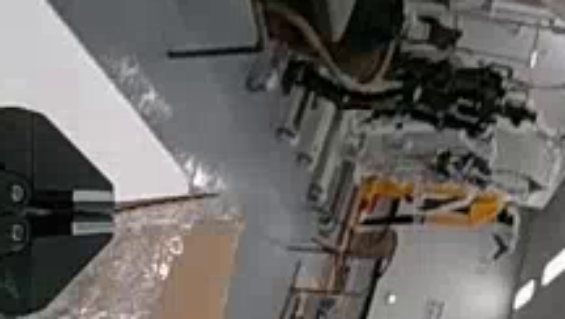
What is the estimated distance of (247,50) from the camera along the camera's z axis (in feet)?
6.17

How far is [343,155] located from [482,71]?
8.144ft

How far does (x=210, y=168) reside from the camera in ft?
8.91

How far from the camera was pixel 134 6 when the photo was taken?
6.424ft

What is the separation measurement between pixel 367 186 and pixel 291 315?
7.650ft

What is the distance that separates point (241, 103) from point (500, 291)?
689.5cm

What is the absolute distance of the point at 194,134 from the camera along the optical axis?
2499mm

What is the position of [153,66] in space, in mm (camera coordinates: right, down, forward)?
(-453, -326, 2112)

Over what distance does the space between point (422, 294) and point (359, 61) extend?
24.517 feet

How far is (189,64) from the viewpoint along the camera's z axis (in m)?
2.35

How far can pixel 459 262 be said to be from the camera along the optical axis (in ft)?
28.02

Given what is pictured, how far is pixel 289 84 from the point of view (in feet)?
11.16

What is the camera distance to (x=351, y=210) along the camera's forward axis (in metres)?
6.05

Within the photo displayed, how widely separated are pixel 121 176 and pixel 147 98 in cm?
167.3

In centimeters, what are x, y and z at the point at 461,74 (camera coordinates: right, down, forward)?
(89.0, -42.1, 277.7)

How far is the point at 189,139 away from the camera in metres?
2.48

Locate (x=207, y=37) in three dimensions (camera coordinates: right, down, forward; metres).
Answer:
(-0.298, -0.495, 2.428)
